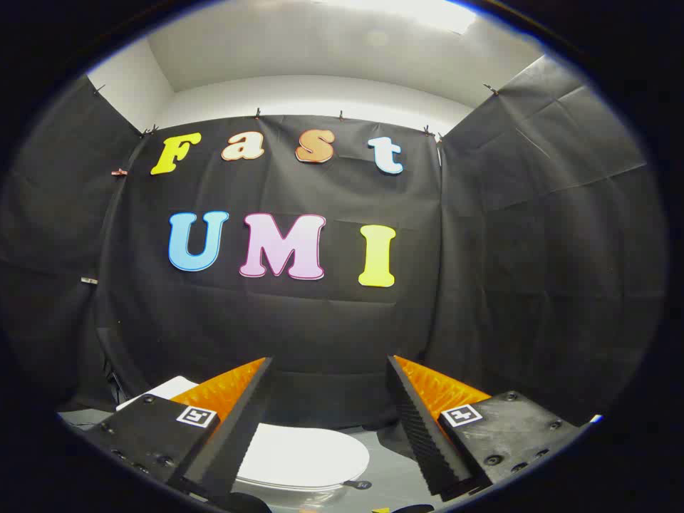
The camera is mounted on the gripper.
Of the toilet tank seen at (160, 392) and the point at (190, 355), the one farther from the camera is the point at (190, 355).
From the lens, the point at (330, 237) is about 105.2 centimeters away.
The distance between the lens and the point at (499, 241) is 83.9 centimeters.
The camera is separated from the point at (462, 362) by 84.7 centimeters.
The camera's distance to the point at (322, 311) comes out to 96.2 centimeters.
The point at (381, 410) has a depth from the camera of 96.1 centimeters.
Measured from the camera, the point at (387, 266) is 106.4 centimeters away.
